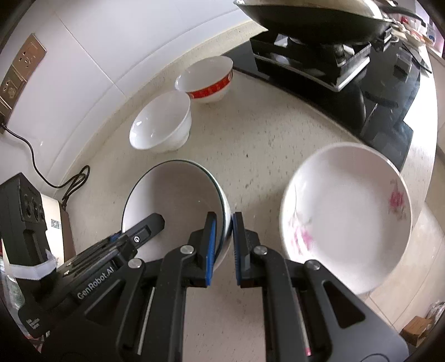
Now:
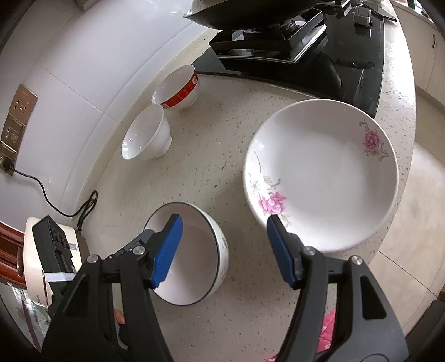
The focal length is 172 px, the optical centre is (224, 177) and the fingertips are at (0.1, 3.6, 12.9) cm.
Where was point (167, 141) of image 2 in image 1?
[184, 137]
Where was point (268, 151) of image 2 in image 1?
[307, 188]
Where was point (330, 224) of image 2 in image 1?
[344, 269]
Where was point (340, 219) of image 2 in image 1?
[353, 266]
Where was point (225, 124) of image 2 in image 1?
[256, 136]
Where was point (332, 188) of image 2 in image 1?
[353, 236]
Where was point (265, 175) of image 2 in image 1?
[298, 211]
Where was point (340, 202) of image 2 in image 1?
[357, 250]
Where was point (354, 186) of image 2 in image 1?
[371, 238]
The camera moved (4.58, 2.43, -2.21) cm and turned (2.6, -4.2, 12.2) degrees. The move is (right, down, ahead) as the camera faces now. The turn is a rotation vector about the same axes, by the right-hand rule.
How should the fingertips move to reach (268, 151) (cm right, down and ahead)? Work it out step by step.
Match in image 1: (307, 188)
Lens distortion: too large to triangulate
Depth ≈ 16.5 cm
Right of the camera = (x − centre x) × depth ÷ focal length = (268 − 224) × 16.5 ÷ 172 = 4.2 cm
Down from the camera = (y − centre y) × depth ÷ focal length = (151 − 177) × 16.5 ÷ 172 = -2.5 cm
Offset = (right, down, depth) − fingertips = (4.2, -2.5, 16.5) − (0.1, 3.6, 12.9) = (4.1, -6.1, 3.6) cm
Between the fingers? no
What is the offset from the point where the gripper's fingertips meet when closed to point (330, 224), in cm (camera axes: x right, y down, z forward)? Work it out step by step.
Match in image 1: (344, 269)
Lens distortion: too large to triangulate
Depth ≈ 12.4 cm
Right of the camera ≈ 9.2 cm
Down from the camera ≈ 4.1 cm
Offset = (right, down, depth) − fingertips = (9.2, 4.1, 12.4) − (0.1, 3.6, 12.9) = (9.1, 0.5, -0.5) cm
Between the fingers? no
